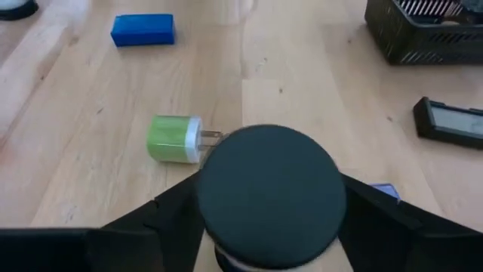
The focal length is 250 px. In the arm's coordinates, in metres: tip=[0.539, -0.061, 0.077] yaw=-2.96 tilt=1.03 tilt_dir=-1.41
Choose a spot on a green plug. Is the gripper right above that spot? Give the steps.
Green plug: at (175, 139)
Where the gripper would land: (266, 179)
Offset right in the image ~ -0.056 m
Offset up in the image ~ 0.049 m
Image right, in the arm's axes = (cos(yaw), sin(yaw)) = (cos(-2.96), sin(-2.96)) = (-0.984, -0.181)
Image up, in the arm's axes = (-sin(yaw), cos(yaw)) = (0.181, -0.984)
Move = offset right * image right + offset up * image up = -0.056 * (-0.984, -0.181) + 0.049 * (0.181, -0.984) = (0.064, -0.038) m
New position = tip + move = (0.539, -0.061) + (0.064, -0.038) = (0.603, -0.099) m
Distance to move = sqrt(0.064**2 + (-0.038)**2) = 0.074 m
Lined up (within 0.02 m)? 0.074 >= 0.02, so no
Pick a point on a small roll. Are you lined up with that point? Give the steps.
Small roll: at (270, 190)
Where the gripper would land: (266, 179)
Offset right in the image ~ -0.004 m
Offset up in the image ~ -0.021 m
Image right, in the arm's axes = (cos(yaw), sin(yaw)) = (cos(-2.96), sin(-2.96)) = (-0.984, -0.181)
Image up, in the arm's axes = (-sin(yaw), cos(yaw)) = (0.181, -0.984)
Move = offset right * image right + offset up * image up = -0.004 * (-0.984, -0.181) + (-0.021) * (0.181, -0.984) = (0.000, 0.021) m
New position = tip + move = (0.539, -0.061) + (0.000, 0.021) = (0.539, -0.040) m
Distance to move = sqrt(0.000**2 + 0.021**2) = 0.021 m
Lined up (within 0.02 m)? 0.021 >= 0.02, so no
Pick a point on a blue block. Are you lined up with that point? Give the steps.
Blue block: at (143, 29)
Where the gripper would land: (266, 179)
Offset right in the image ~ -0.112 m
Offset up in the image ~ 0.190 m
Image right, in the arm's axes = (cos(yaw), sin(yaw)) = (cos(-2.96), sin(-2.96)) = (-0.984, -0.181)
Image up, in the arm's axes = (-sin(yaw), cos(yaw)) = (0.181, -0.984)
Move = offset right * image right + offset up * image up = -0.112 * (-0.984, -0.181) + 0.190 * (0.181, -0.984) = (0.145, -0.167) m
New position = tip + move = (0.539, -0.061) + (0.145, -0.167) = (0.684, -0.228) m
Distance to move = sqrt(0.145**2 + (-0.167)**2) = 0.221 m
Lined up (within 0.02 m)? 0.221 >= 0.02, so no
